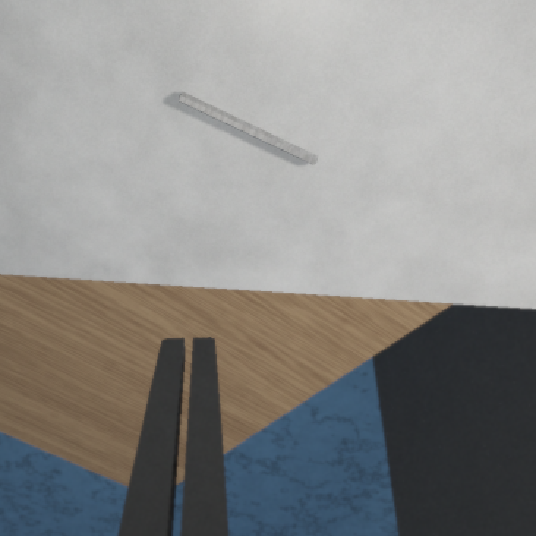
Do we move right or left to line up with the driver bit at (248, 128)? With respect to the fingers, the driver bit at (248, 128) is located on the right.
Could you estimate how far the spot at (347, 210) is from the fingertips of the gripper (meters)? From the end effector fingertips to the spot at (347, 210) it is 0.138 m.
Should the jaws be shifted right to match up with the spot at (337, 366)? yes
